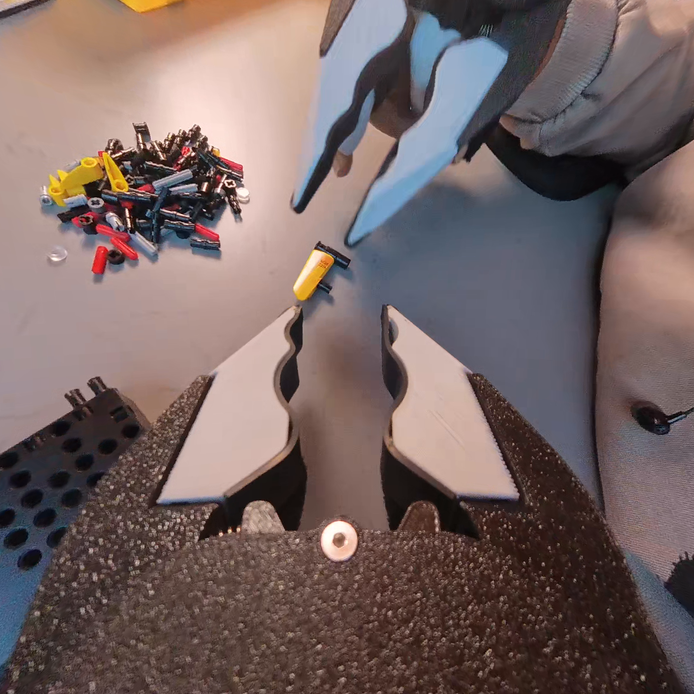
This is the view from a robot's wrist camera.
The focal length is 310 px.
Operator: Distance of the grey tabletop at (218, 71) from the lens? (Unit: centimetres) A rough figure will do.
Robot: 25 cm
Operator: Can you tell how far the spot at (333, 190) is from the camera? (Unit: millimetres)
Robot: 231 mm
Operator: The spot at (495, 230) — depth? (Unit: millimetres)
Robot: 256 mm
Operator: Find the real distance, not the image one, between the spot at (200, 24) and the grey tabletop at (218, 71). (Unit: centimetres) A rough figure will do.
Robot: 6 cm
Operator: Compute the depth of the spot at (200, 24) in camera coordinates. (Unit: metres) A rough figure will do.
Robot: 0.27 m
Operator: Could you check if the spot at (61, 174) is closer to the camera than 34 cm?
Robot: yep
